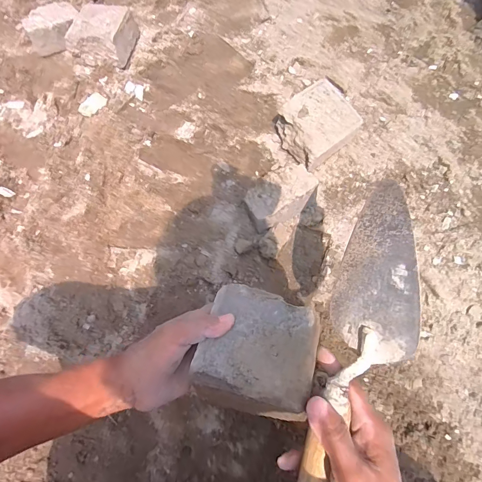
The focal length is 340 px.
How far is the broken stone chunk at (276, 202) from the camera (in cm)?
53.2
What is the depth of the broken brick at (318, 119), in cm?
57.2
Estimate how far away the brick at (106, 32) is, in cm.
69.3
